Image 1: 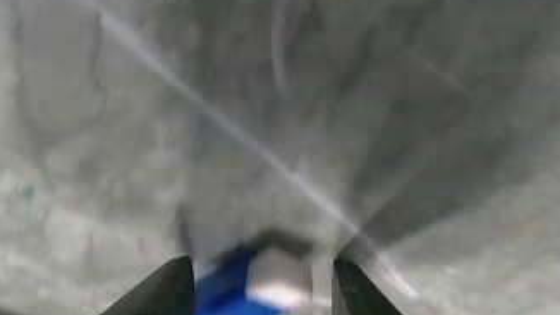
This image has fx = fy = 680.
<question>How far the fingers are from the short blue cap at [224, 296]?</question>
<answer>0.9 cm</answer>
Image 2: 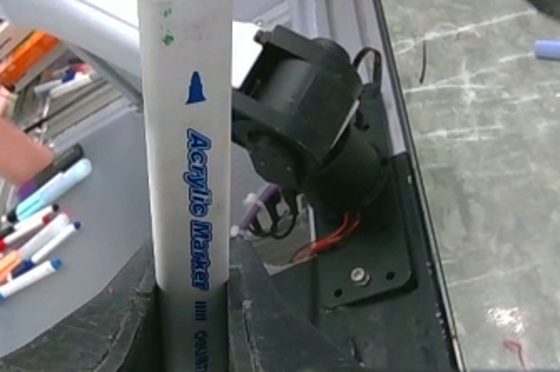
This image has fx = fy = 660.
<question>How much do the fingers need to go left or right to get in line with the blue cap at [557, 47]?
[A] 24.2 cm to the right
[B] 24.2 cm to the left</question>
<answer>A</answer>
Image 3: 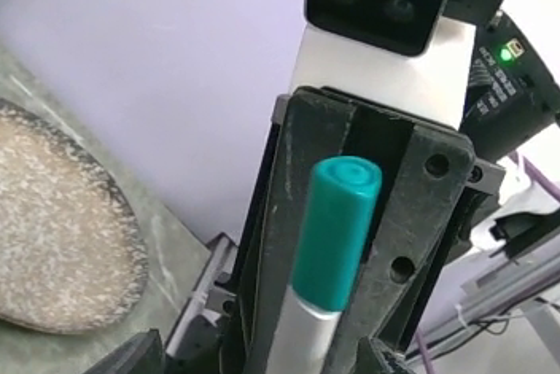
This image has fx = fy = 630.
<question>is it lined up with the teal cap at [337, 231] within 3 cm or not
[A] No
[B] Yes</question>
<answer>A</answer>
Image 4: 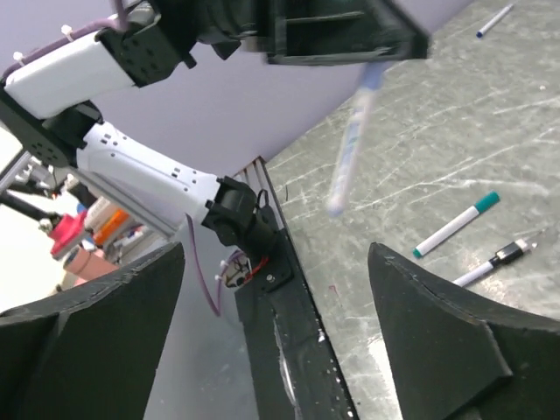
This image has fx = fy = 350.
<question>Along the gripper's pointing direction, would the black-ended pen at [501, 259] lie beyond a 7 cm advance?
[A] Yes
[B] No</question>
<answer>A</answer>
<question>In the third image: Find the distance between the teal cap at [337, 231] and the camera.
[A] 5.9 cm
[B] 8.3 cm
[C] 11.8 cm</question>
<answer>C</answer>
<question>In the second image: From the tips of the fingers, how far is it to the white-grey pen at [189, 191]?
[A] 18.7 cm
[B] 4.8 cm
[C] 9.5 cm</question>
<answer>B</answer>
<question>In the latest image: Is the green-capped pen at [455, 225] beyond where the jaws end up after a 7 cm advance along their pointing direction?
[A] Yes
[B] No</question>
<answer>A</answer>
